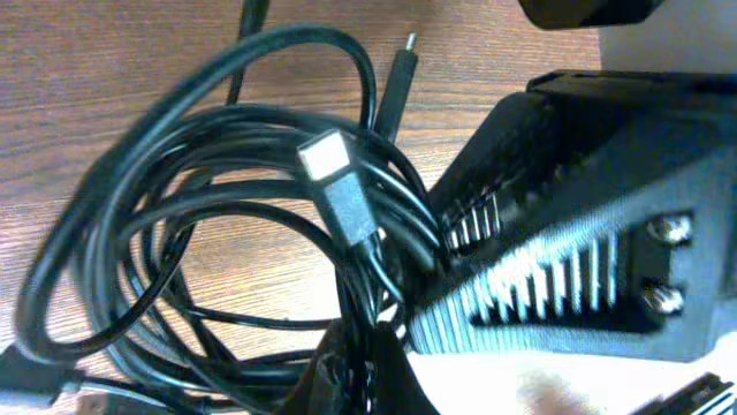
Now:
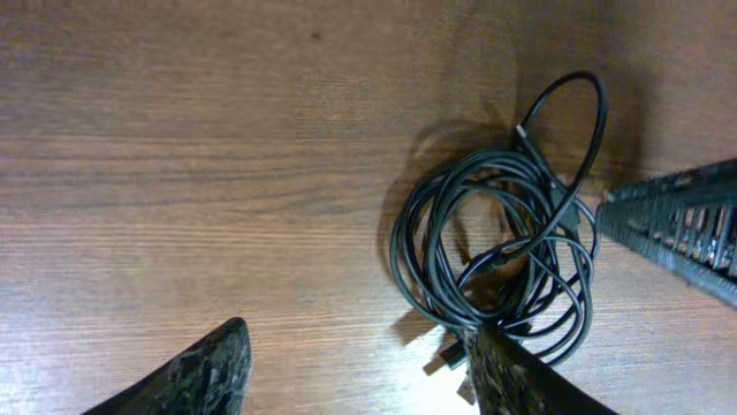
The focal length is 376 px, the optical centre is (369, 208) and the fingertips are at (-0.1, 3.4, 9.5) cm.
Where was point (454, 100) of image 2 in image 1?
[216, 42]
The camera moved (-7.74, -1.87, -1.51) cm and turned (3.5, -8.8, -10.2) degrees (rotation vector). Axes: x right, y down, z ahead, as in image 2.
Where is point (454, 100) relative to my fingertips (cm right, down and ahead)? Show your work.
Match in image 1: (216, 42)
Lens distortion: small
Without the rotation = (216, 42) rotated by (-3.5, 8.8, 10.2) degrees = (310, 57)
Parallax in x = 310 - 454 = -144 px
Pixels from centre = 310 - 369 = -59 px
Depth = (focal length * move right - pixels from centre * move ahead) / parallax = (376 * (-7.74) - (-59) * (-1.51)) / (-144) = (-2910.24 - 89.09) / (-144) = -2999.33 / (-144) = 20.8 cm
Right of the camera = (x - centre x) * depth / focal length = (454 - 369) * 20.8 / 376 = 4.7 cm
Down from the camera = (y - centre y) * depth / focal length = (100 - 208) * 20.8 / 376 = -6.0 cm
Offset = (right, down, depth) - fingertips = (4.7, -6.0, 20.8) - (-0.1, 3.4, 9.5) = (4.8, -9.4, 11.3) cm
Between the fingers? no
